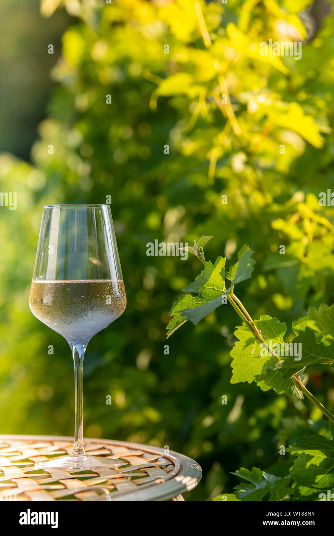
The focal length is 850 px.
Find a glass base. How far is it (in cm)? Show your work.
Pixel: (79, 464)
Opposite edges: (35, 464), (123, 462)
Apparent span = √((123 − 35)² + (464 − 462)²) = 88 px
Real span ≈ 7.9 cm
Depth = focal length × real span / apparent span = 850 × 7.9 / 88 = 76.3 cm
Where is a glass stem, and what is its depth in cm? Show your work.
Pixel: (78, 398)
Opposite edges: (78, 344), (78, 455)
Apparent span = 455 − 344 = 111 px
Real span ≈ 10.2 cm
Depth = focal length × real span / apparent span = 850 × 10.2 / 111 = 78.1 cm
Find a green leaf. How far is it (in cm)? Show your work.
Pixel: (257, 361)
Opposite edges: (255, 321), (269, 388)
Apparent span = √((269 − 255)² + (388 − 321)²) = 68 px
Real span ≈ 5.5 cm
Depth = focal length × real span / apparent span = 850 × 5.5 / 68 = 68.8 cm
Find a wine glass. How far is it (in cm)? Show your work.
Pixel: (78, 295)
Opposite edges: (76, 204), (78, 468)
Apparent span = √((78 − 76)² + (468 − 204)²) = 264 px
Real span ≈ 23.7 cm
Depth = focal length × real span / apparent span = 850 × 23.7 / 264 = 76.3 cm
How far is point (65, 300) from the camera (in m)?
0.748
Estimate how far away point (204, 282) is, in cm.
67.5
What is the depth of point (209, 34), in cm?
100.4
